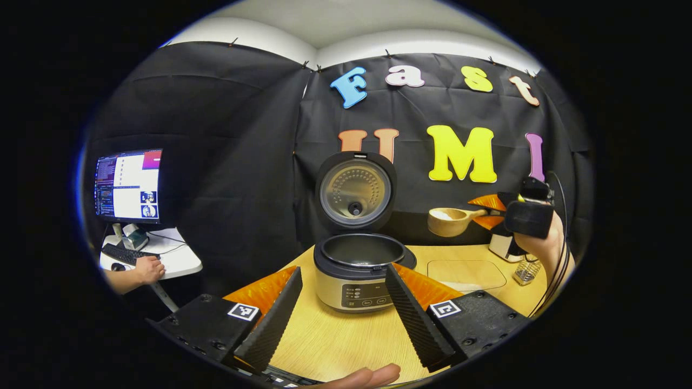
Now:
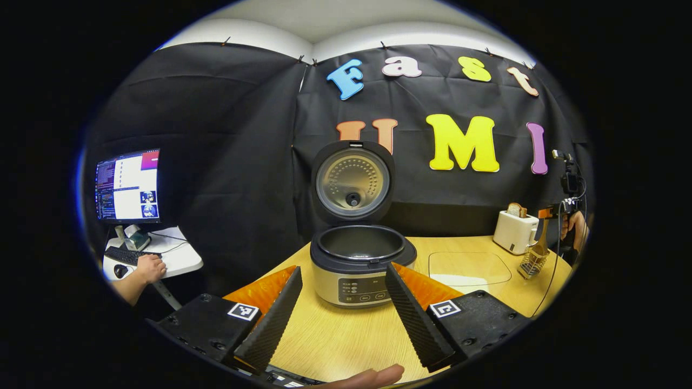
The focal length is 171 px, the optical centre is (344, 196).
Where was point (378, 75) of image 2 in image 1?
[381, 84]
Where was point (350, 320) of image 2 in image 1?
[351, 324]
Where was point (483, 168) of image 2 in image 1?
[481, 179]
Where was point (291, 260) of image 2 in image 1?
[291, 264]
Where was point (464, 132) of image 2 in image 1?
[463, 143]
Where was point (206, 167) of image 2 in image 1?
[207, 170]
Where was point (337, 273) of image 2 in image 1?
[340, 279]
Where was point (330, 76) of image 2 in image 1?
[333, 84]
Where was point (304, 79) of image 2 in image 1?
[308, 85]
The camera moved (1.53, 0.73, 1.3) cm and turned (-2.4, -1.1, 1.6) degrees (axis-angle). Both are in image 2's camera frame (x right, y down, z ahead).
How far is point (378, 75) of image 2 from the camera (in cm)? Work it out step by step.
In image 1: (381, 84)
Lens distortion: too large to triangulate
Depth ~ 70.0 cm
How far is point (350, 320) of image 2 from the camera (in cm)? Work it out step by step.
In image 1: (351, 324)
Lens distortion: too large to triangulate
Depth ~ 24.6 cm
